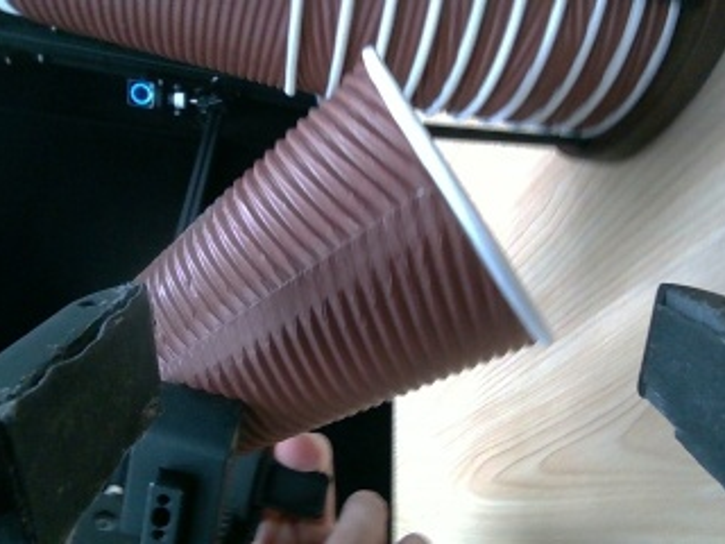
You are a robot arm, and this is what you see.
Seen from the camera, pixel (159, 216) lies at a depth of 130.6 cm.
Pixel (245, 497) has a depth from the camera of 18.9 cm.
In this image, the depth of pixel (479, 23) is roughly 16.4 cm.
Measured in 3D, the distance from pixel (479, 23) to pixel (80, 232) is 133.9 cm.
